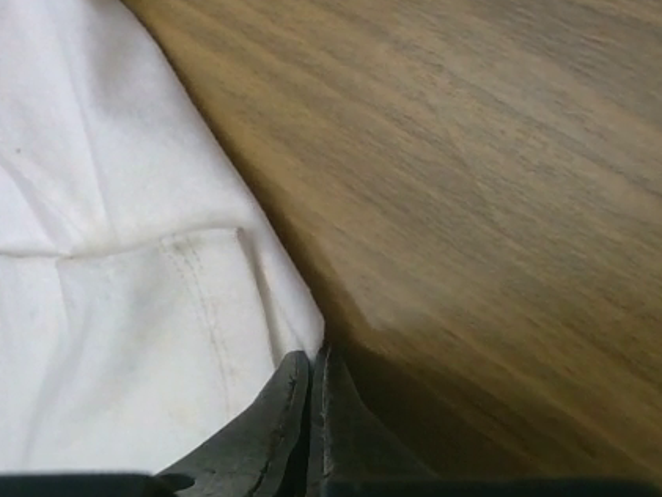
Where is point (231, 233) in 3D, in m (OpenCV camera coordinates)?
(-0.024, -0.004, 0.154)

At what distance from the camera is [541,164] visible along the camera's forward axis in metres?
0.12

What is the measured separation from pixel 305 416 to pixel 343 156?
6.4cm

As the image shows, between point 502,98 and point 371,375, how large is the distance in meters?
0.07

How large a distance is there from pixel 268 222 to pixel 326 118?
0.03 m

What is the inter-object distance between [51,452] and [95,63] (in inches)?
4.79

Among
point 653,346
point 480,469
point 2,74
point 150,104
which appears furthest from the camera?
point 2,74

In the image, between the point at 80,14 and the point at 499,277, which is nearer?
the point at 499,277

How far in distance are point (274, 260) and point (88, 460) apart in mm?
95

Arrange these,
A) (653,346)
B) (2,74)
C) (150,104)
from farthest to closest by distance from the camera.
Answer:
(2,74), (150,104), (653,346)

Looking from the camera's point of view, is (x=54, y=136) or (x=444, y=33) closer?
(x=444, y=33)

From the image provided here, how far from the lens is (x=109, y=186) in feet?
0.56

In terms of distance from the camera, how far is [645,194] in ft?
0.36

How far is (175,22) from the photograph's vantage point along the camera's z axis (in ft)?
0.56

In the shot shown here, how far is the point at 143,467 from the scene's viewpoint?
0.18 metres

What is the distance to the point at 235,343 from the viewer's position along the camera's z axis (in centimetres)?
15.7

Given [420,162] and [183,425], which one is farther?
[183,425]

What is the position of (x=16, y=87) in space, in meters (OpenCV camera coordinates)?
(-0.094, -0.048, 0.188)

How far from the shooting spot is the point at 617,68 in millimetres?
111

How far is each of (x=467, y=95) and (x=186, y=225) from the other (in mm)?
78

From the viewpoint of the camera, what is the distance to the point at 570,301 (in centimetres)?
11.8

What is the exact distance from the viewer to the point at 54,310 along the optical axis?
19.4cm

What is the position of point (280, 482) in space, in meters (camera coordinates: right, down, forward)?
(-0.006, 0.028, 0.073)
